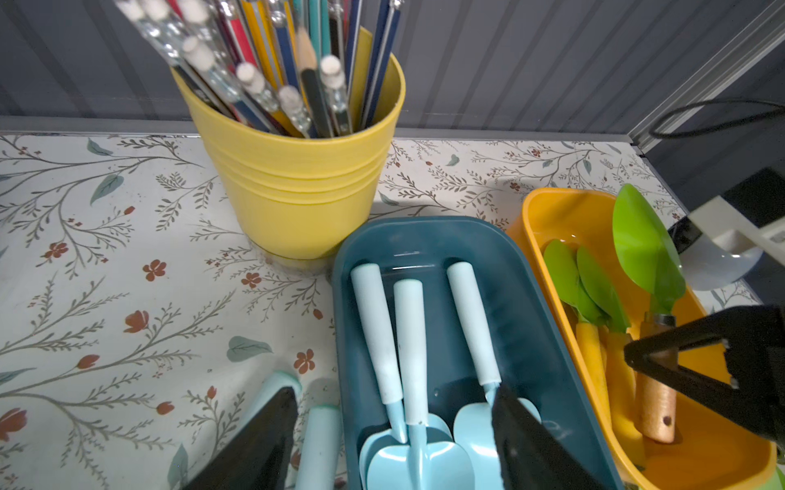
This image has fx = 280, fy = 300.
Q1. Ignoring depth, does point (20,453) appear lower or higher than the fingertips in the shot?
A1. lower

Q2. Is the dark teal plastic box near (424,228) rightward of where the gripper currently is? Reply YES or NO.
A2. YES

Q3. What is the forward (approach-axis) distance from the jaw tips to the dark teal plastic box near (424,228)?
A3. 15.8 centimetres

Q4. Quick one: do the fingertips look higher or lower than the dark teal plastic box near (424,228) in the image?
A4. lower

